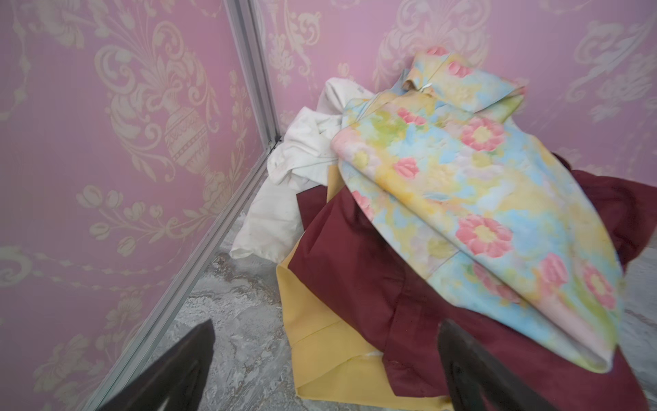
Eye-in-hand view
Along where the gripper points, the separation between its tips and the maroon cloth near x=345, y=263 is 5.1 inches.
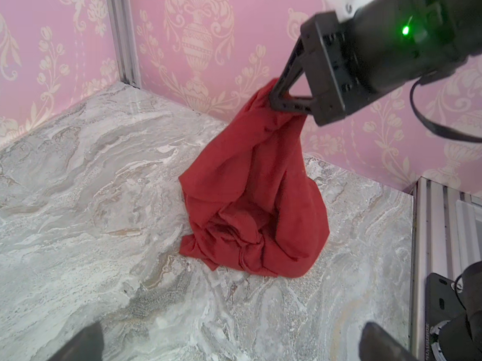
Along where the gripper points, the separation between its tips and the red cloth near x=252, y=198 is 9.9 inches.
